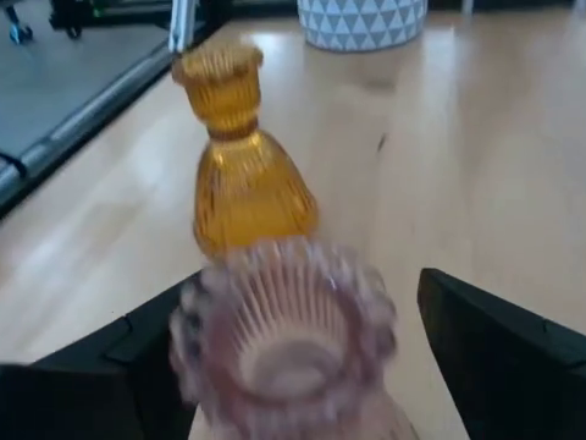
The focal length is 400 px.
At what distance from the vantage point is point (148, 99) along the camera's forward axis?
0.361m

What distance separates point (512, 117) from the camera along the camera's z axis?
0.873ft

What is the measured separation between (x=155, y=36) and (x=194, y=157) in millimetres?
316

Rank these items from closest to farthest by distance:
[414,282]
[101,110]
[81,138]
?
1. [414,282]
2. [81,138]
3. [101,110]

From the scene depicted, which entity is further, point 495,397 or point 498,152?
point 498,152

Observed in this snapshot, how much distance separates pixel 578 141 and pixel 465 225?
0.346ft

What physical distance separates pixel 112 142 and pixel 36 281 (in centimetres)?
14.0

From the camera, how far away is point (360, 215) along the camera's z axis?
21.4cm

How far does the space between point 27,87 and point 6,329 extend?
121.20 inches

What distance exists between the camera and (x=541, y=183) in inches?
8.46

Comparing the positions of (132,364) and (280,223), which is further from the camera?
(280,223)

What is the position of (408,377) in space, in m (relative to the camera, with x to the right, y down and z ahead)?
(0.042, 0.058, 0.147)

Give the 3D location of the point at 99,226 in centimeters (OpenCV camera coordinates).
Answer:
(-11.5, 0.4, 23.5)

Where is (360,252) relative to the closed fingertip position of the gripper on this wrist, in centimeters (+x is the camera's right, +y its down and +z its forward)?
(2.4, -0.3, 8.6)

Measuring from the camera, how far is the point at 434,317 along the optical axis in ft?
0.324

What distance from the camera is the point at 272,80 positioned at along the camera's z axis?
1.178 ft

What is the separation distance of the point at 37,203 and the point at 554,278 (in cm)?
29.8

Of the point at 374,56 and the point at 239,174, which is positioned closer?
the point at 239,174

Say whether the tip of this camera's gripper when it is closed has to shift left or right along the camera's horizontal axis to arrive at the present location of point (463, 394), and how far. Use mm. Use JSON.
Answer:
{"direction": "right", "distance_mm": 28}

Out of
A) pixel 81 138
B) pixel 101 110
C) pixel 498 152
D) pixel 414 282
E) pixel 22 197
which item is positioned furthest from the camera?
pixel 101 110

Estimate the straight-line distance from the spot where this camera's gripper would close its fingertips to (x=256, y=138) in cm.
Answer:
9.7

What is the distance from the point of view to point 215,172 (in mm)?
188

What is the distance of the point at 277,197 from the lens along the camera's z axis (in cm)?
18.9

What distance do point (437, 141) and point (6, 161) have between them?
0.299 meters

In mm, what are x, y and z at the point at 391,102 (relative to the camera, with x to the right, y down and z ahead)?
(74, -89, 301)

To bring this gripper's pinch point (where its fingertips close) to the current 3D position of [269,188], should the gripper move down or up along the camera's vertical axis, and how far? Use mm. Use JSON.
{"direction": "up", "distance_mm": 33}

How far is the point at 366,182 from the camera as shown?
0.234 meters
